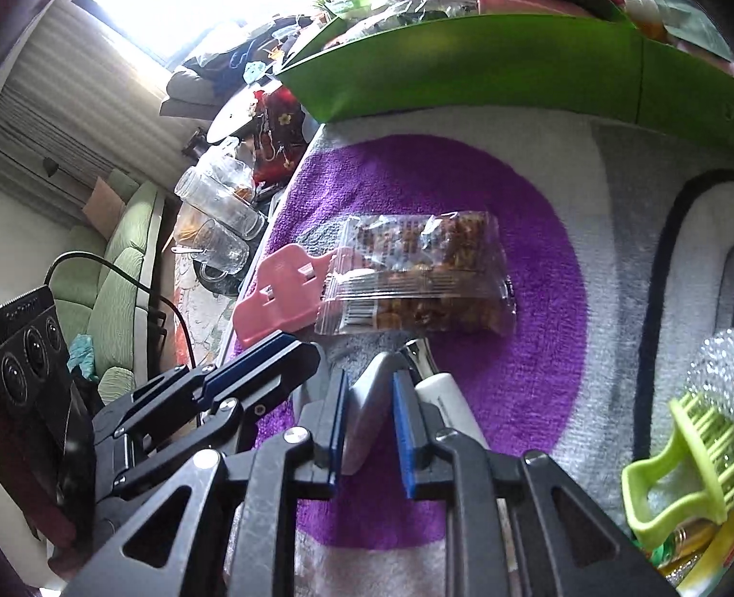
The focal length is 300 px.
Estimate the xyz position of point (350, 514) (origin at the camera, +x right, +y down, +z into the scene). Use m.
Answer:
(-0.008, 0.104, 0.115)

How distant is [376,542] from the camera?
0.341 feet

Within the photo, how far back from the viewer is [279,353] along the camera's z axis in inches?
4.83

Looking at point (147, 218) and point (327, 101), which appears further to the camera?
point (147, 218)

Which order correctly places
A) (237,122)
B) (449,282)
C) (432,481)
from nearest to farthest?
(432,481) < (449,282) < (237,122)

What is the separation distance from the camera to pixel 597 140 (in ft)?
0.371

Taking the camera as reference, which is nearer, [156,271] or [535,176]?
[535,176]

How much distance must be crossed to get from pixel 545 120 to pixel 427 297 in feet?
0.463

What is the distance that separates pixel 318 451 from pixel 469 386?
0.069 metres

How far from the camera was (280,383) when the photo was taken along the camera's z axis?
0.371ft

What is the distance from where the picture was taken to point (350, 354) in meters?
0.147

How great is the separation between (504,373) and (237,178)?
0.676 meters

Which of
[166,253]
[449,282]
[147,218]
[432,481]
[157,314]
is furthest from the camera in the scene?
[166,253]

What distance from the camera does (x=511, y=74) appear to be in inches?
4.91

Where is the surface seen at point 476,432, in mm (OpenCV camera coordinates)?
(42, 51, 100)

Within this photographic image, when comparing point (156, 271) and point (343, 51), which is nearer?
point (343, 51)

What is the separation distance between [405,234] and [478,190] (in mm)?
52

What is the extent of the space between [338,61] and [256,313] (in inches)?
7.25

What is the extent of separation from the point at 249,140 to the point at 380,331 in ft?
2.664

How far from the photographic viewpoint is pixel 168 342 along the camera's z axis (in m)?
1.287

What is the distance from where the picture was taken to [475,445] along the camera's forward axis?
72 millimetres

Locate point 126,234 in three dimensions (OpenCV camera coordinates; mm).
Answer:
(-1510, -411, 1357)

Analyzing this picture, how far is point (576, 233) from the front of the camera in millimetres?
110
